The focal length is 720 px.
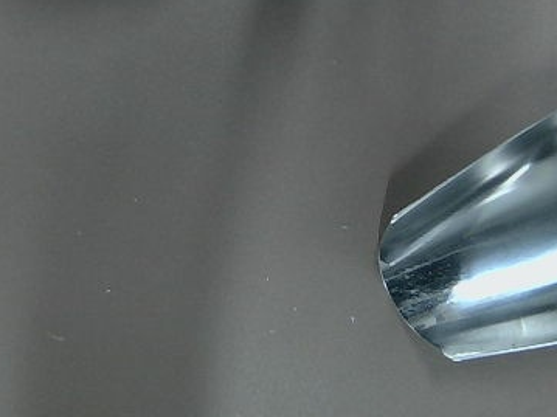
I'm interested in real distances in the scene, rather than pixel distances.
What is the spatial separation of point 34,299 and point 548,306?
232 millimetres

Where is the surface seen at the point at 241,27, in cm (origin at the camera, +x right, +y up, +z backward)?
(-1.7, 8.5, -33.2)

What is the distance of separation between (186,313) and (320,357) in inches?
2.57

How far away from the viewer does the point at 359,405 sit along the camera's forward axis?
0.34 meters

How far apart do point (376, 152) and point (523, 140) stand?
0.07m

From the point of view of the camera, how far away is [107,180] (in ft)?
1.10

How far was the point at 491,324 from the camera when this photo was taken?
321mm

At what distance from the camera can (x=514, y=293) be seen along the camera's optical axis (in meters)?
0.32

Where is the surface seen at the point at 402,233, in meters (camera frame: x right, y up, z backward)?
(0.056, -0.011, -0.326)

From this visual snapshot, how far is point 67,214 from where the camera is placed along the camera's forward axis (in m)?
0.34

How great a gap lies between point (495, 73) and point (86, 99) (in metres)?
0.19

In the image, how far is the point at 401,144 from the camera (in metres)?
0.34

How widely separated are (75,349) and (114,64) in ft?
0.44

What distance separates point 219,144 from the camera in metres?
0.34

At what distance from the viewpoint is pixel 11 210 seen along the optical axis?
33.6 centimetres

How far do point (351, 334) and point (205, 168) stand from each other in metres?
0.10

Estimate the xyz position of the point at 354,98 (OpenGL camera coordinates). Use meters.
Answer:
(0.036, 0.052, -0.334)

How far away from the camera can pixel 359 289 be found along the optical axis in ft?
1.11
